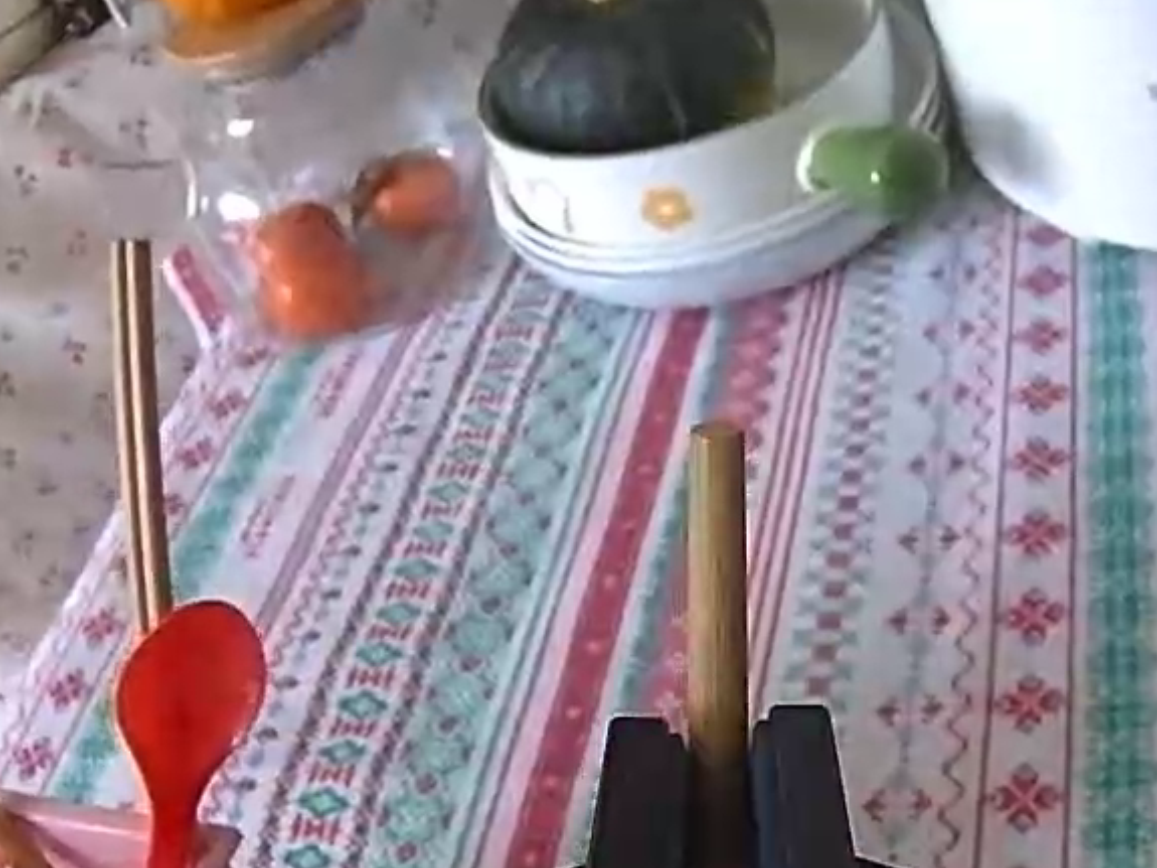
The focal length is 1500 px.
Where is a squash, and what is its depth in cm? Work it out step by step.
Pixel: (648, 45)
Edge pixels: (500, 44), (773, 44)
Size in pixels = 773 - 500 = 273 px
True size: about 9.8 cm
Distance from the camera = focal length * true size / size in pixels = 1500 * 9.8 / 273 = 53.8 cm
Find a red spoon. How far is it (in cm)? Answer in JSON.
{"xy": [190, 689], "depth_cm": 24.5}
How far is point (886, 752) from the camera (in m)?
0.371
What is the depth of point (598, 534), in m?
0.461
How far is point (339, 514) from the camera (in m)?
0.500
